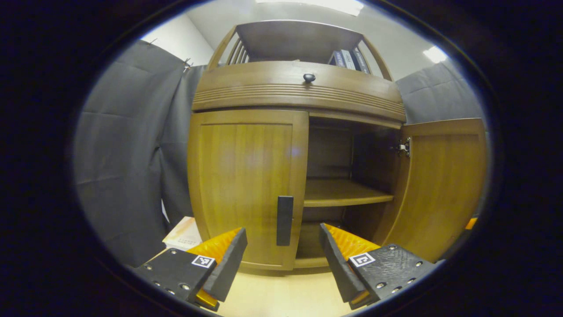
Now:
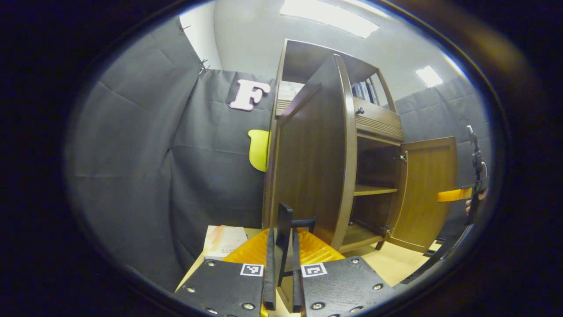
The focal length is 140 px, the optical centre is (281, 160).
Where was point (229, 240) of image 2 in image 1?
[192, 232]
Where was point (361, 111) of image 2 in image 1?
[311, 77]
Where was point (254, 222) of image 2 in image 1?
hidden
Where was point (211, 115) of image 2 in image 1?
hidden
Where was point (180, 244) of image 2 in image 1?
hidden
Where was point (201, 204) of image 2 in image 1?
[188, 196]
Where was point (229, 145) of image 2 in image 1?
hidden
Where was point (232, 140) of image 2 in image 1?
hidden
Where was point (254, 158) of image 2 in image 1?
hidden
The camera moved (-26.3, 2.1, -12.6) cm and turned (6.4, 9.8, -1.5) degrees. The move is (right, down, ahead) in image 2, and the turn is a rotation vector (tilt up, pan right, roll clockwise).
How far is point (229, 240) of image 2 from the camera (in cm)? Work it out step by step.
Match in image 1: (192, 232)
Lens distortion: too large to triangulate
Estimated depth ≈ 47.3 cm
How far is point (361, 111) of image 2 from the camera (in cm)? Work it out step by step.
Match in image 1: (311, 77)
Lens distortion: too large to triangulate
Estimated depth ≈ 41.3 cm
